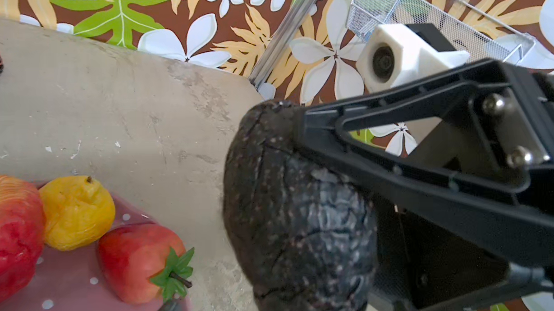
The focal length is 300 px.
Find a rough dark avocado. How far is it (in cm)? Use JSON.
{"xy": [297, 226], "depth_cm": 8.6}
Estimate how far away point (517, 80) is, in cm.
10.7
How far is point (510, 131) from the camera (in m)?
0.100
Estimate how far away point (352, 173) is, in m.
0.091
